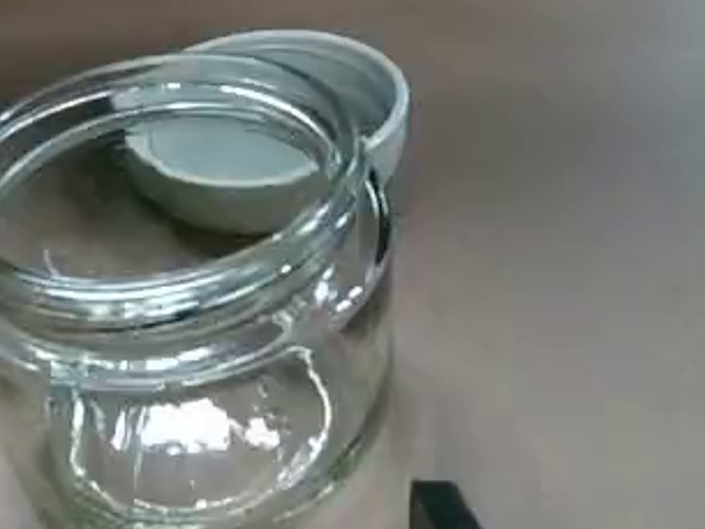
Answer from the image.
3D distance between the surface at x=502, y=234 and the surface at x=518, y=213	1.0 cm.
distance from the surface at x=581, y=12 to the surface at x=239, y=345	22.4 cm.
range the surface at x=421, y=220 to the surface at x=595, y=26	12.6 cm.
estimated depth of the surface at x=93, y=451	17.3 cm.
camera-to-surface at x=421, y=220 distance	24.6 cm.
